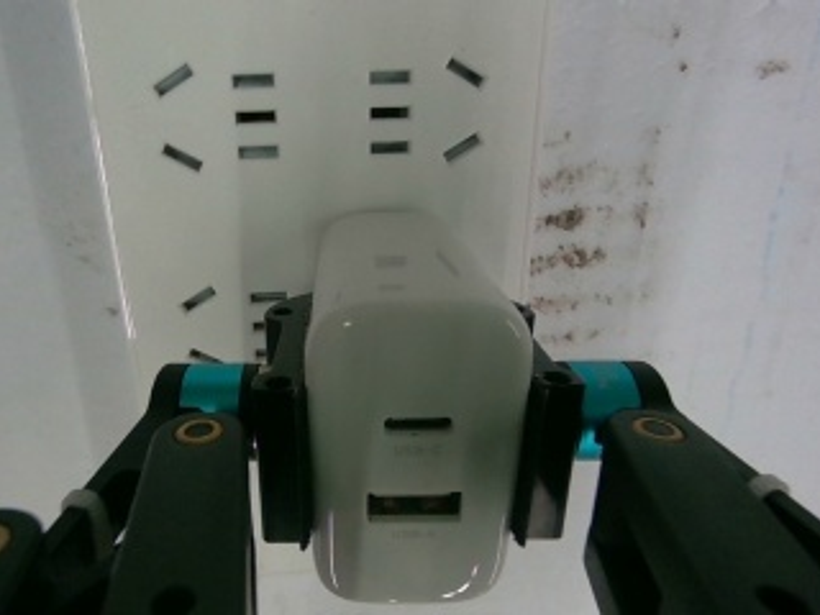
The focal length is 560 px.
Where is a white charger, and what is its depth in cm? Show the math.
Position in the image: (421, 339)
Endpoints: (308, 407), (524, 407)
Apparent size = 524 - 308 = 216 px
True size ≈ 2.9 cm
Distance = focal length · true size / apparent size = 560 · 2.9 / 216 = 7.5 cm
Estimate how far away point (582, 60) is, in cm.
13.2
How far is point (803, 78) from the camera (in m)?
0.139
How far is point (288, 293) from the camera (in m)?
0.116
